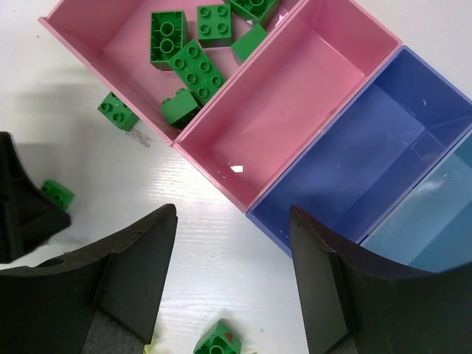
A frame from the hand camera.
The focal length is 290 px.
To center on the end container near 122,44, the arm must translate left.
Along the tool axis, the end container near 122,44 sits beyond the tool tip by 8.1 inches.
